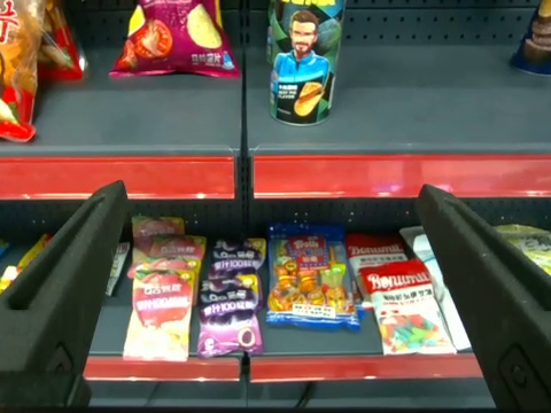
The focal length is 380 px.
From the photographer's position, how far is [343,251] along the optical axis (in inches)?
29.98

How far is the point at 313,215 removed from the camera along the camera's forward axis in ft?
2.651

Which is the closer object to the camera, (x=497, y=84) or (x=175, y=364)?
(x=497, y=84)

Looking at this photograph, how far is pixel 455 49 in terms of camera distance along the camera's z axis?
23.05 inches

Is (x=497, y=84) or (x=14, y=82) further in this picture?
(x=497, y=84)

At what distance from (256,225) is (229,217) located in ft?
0.207

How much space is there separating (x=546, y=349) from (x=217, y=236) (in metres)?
0.746

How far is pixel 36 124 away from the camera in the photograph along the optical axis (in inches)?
14.74

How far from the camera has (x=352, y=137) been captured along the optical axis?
1.233 ft

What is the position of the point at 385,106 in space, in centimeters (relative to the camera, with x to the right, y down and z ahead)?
(12.3, -11.3, 43.3)

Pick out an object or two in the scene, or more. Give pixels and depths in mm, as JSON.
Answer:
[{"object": "patterned can", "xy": [304, 63], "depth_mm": 353}]

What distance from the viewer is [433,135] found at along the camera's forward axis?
38.1 cm

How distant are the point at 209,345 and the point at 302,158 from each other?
1.333ft

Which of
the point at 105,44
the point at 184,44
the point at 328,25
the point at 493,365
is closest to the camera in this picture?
the point at 493,365

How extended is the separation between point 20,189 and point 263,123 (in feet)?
0.819

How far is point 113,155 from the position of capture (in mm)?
338

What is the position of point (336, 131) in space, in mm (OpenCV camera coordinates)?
(62, -76, 384)

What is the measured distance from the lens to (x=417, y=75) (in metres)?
0.508
